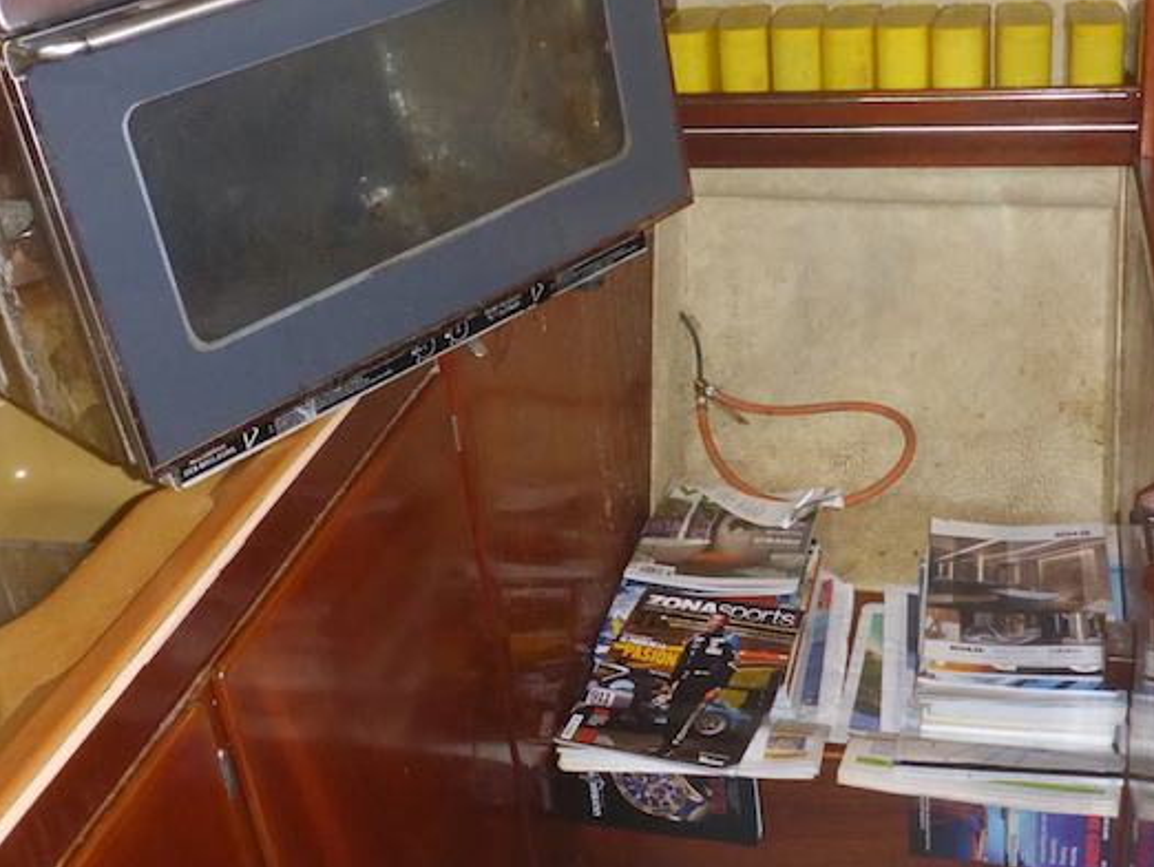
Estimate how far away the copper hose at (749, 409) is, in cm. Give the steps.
Endpoints: (680, 323), (917, 434)
Real size ≈ 35.4 cm
Apparent size = sqrt((917 - 680)^2 + (434 - 323)^2) = 262 px
Focal length ≈ 1430 px
Distance = focal length * real size / apparent size = 1430 * 35.4 / 262 = 193.2 cm
